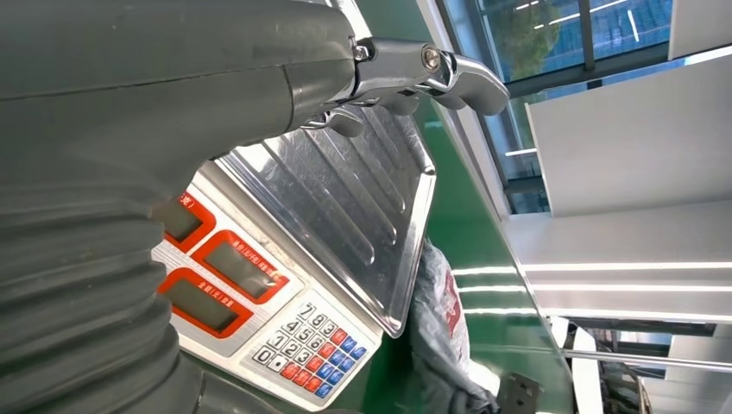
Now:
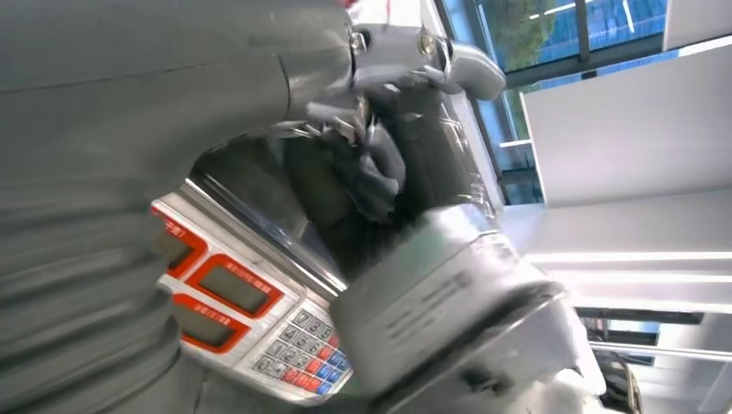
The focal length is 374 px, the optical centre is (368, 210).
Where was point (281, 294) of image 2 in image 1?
[286, 280]
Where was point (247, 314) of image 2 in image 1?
[250, 298]
